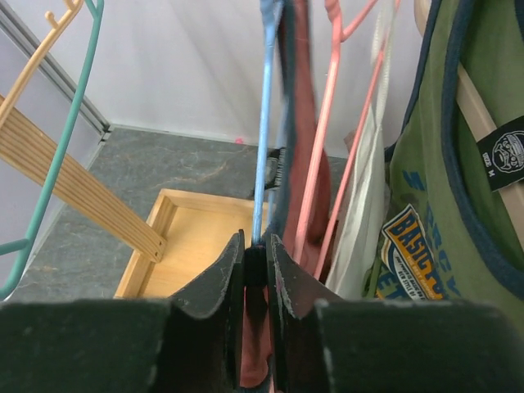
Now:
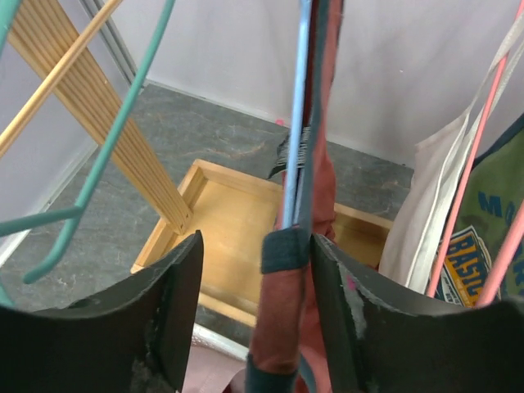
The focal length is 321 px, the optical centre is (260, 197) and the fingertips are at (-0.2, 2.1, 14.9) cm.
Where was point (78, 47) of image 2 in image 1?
[5, 109]
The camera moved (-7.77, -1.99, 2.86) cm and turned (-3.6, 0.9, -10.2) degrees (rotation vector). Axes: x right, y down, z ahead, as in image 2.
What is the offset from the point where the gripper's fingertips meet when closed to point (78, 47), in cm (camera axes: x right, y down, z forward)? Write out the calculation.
In image 1: (5, 109)
Lens distortion: small
Corrected for the turn = (5, 109) rotated by (3.6, -0.9, 10.2) degrees = (13, 39)
Parallax in x = 13 - 78 = -65 px
Pixels from centre = 13 - 260 = -247 px
Depth = (focal length × move right - pixels from centre × move ahead) / parallax = (321 × (-7.77) - (-247) × 2.86) / (-65) = (-2494.17 - (-706.42)) / (-65) = -1787.75 / (-65) = 27.5 cm
Right of the camera ≈ -15.9 cm
Down from the camera ≈ -12.9 cm
Offset = (right, down, depth) - fingertips = (-15.9, -12.9, 27.5) - (-0.2, 2.1, 14.9) = (-15.7, -15.0, 12.6) cm
Would the fingertips close on that exact spot? no
